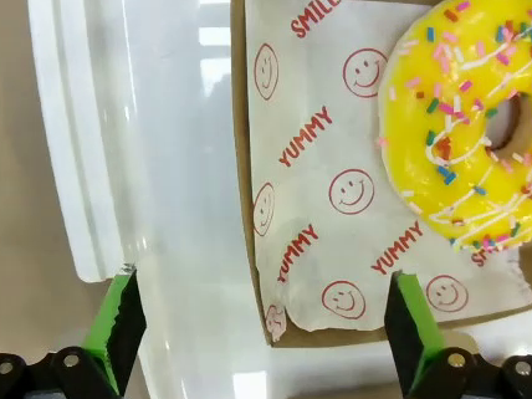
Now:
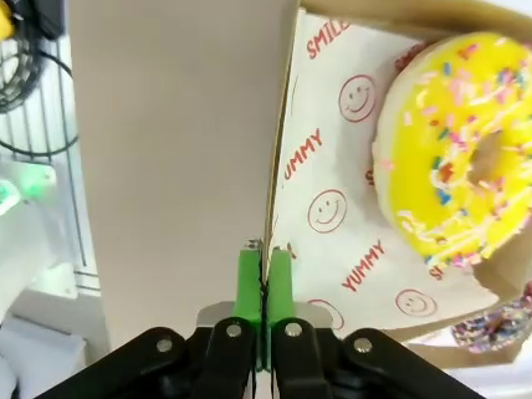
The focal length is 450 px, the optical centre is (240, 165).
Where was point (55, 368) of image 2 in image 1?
out of view
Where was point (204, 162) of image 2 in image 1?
out of view
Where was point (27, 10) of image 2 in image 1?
out of view
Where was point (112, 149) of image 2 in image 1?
out of view
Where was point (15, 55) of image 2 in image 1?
out of view
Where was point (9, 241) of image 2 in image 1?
out of view
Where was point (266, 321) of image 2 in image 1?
on the gripper
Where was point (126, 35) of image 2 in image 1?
out of view
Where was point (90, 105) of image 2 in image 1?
out of view
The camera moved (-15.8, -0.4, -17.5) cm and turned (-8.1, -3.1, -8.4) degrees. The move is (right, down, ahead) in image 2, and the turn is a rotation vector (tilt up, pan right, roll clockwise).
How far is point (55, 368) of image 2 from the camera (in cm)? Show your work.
In image 1: out of view, so can't triangulate
Depth by eye ≈ 165.5 cm
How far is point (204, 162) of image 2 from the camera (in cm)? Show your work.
In image 1: out of view, so can't triangulate
Depth by eye ≈ 38.4 cm
